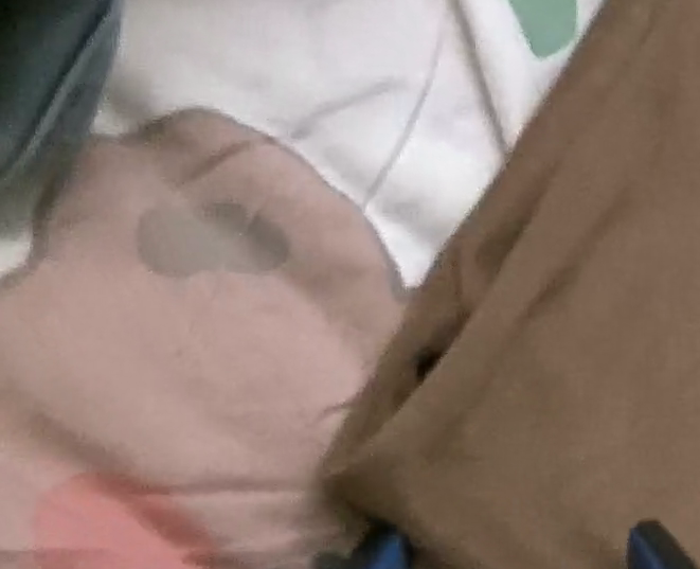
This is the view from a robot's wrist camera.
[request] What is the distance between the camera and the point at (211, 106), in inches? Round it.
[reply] about 7 inches
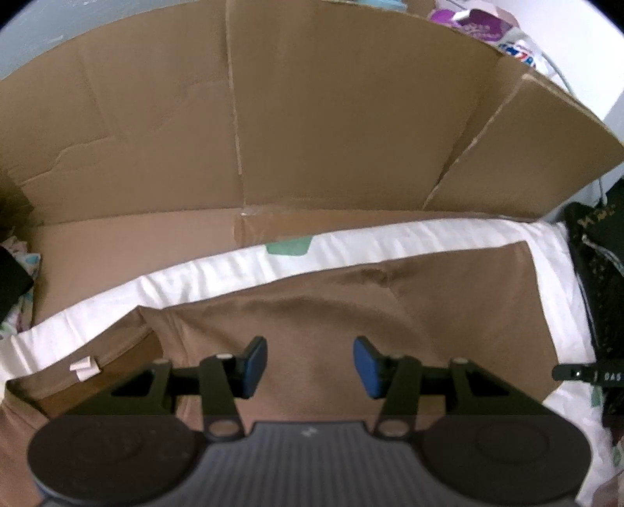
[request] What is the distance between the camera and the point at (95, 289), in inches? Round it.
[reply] about 10 inches
